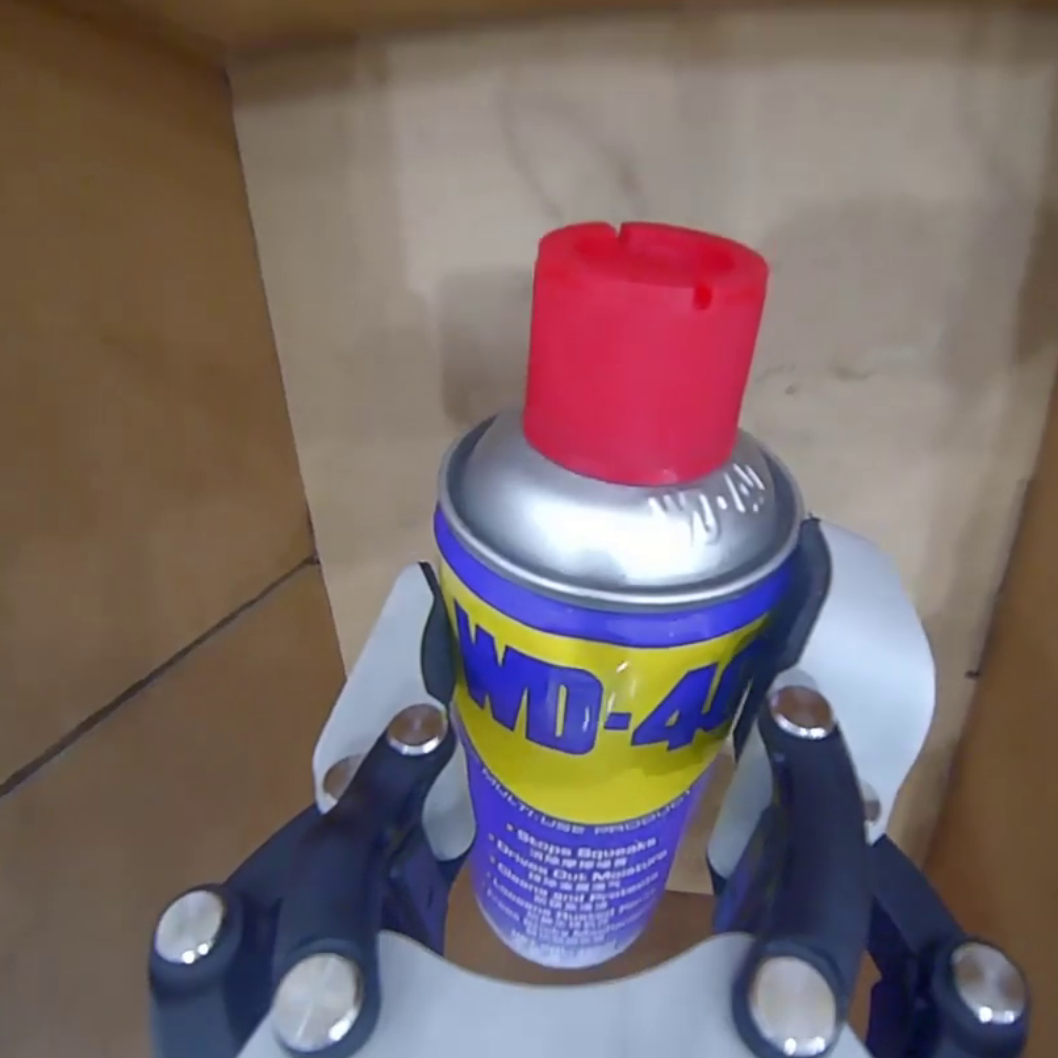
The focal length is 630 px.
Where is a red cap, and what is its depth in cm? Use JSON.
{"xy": [643, 318], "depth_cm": 7.5}
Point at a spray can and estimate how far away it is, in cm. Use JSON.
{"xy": [614, 530], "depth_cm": 8.8}
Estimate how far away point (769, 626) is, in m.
0.101
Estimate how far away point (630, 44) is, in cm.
13.9
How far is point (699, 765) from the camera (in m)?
0.115
